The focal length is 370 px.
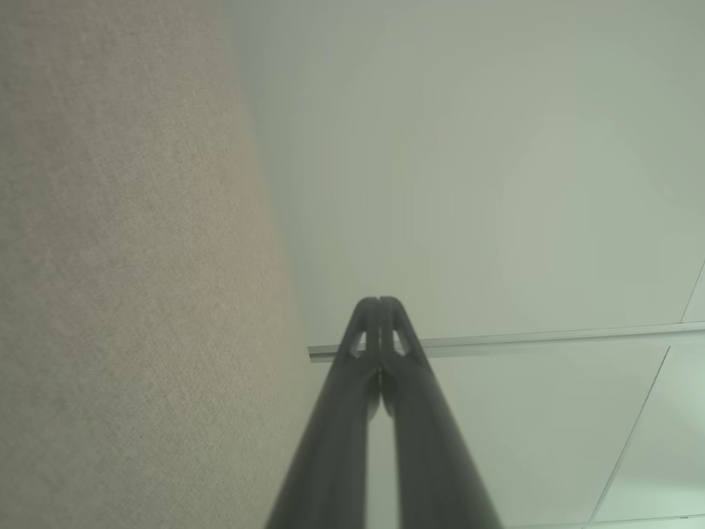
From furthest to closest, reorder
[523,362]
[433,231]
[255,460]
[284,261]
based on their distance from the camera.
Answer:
[523,362] → [433,231] → [284,261] → [255,460]

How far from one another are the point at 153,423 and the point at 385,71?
1.550ft

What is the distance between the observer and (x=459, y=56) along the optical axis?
0.47 m

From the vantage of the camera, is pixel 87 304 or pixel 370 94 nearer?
pixel 87 304

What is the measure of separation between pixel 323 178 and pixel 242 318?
0.30m

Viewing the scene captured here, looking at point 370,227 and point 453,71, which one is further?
point 370,227

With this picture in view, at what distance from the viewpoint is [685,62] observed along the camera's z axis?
41.8 cm

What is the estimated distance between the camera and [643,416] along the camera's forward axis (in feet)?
2.21

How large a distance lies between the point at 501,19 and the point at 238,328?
18.57 inches

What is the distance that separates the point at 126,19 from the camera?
0.703ft

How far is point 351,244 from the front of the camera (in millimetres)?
605

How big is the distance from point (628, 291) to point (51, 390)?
698 millimetres

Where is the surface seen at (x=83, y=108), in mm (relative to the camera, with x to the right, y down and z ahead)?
(-125, -72, 180)

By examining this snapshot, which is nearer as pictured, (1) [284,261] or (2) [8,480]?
(2) [8,480]

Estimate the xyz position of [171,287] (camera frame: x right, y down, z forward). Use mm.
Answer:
(-110, 14, 233)

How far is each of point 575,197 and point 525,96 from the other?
0.16 meters

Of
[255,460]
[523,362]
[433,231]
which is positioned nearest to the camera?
[255,460]

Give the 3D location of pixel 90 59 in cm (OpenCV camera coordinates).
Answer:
(-12.6, -9.9, 18.6)

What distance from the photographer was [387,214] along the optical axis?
57.1 cm

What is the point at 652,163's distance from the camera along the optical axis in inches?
18.70

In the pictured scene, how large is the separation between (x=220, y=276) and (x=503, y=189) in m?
0.41

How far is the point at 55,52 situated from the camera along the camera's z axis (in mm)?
167

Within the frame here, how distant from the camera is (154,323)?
0.21 metres
